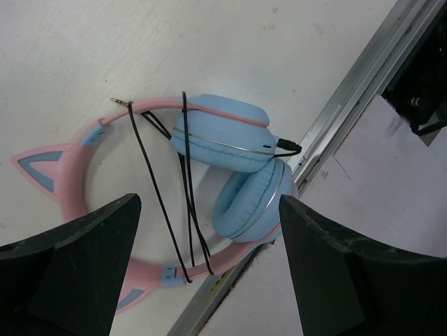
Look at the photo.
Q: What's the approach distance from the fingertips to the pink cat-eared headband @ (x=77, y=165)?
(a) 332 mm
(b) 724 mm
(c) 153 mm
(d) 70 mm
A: d
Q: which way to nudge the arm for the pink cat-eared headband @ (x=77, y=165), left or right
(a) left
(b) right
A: a
